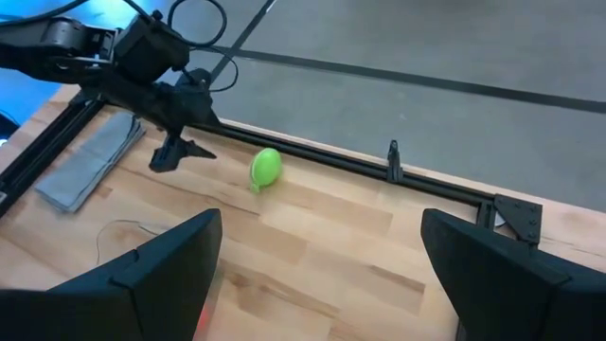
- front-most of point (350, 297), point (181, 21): point (350, 297)
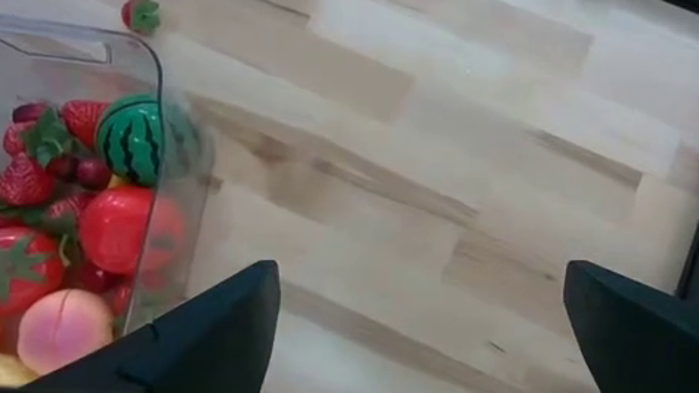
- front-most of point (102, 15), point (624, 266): point (624, 266)
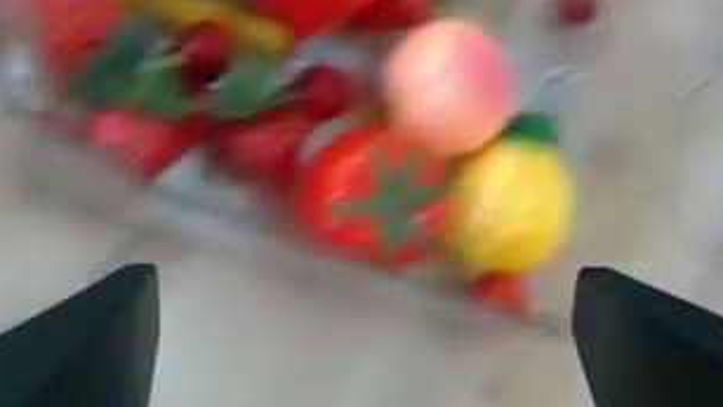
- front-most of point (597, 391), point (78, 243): point (597, 391)
